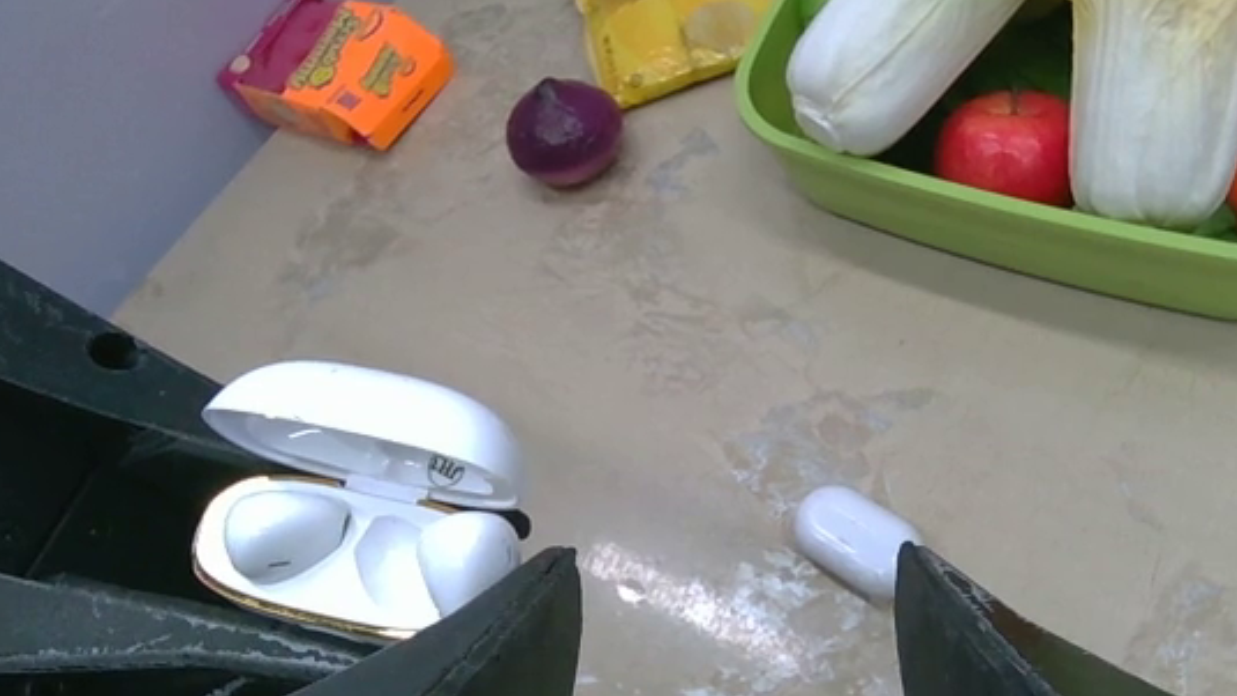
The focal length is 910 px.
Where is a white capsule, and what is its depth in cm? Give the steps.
Pixel: (847, 532)
Edges: (832, 573), (875, 502)
Span in pixels = √((875 − 832)² + (573 − 502)²) = 83 px
True span ≈ 4.0 cm
Distance = focal length × true span / span in pixels = 910 × 4.0 / 83 = 43.9 cm
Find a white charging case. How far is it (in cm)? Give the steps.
Pixel: (389, 442)
Edges: (333, 626), (376, 371)
Span in pixels = √((376 − 333)² + (626 − 371)²) = 259 px
True span ≈ 4.0 cm
Distance = focal length × true span / span in pixels = 910 × 4.0 / 259 = 14.1 cm
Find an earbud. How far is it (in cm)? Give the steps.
Pixel: (276, 532)
Edges: (287, 493), (287, 576)
Span in pixels = 576 − 493 = 83 px
True span ≈ 1.3 cm
Distance = focal length × true span / span in pixels = 910 × 1.3 / 83 = 14.3 cm
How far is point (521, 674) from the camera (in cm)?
11.1
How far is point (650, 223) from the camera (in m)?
0.58
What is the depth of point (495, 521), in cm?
14.5
